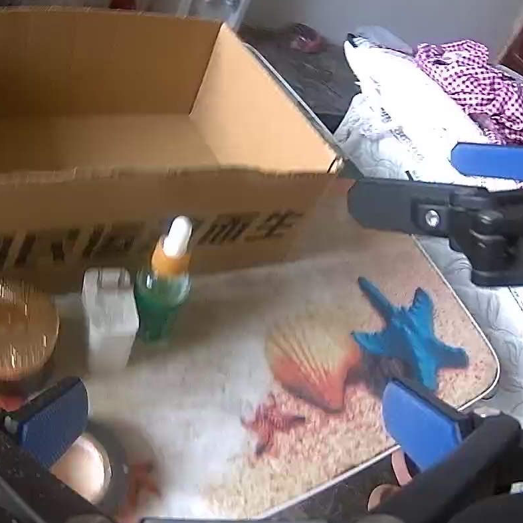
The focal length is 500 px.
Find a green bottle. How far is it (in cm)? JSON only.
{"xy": [163, 286], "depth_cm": 28.9}
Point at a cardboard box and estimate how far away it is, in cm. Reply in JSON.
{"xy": [100, 124], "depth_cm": 46.0}
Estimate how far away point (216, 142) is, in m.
0.479
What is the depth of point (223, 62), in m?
0.448
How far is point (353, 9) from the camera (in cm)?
205.5
